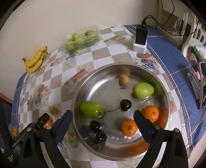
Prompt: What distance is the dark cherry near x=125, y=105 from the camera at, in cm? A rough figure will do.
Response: ~17 centimeters

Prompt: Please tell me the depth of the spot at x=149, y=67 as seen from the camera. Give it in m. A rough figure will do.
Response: ~0.21 meters

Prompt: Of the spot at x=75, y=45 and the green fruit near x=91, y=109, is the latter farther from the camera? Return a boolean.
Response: False

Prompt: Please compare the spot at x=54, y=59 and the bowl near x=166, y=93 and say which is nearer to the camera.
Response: The bowl near x=166, y=93

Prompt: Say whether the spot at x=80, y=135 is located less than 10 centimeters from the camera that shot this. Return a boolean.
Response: False

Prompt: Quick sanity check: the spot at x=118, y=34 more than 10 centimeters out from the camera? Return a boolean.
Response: True

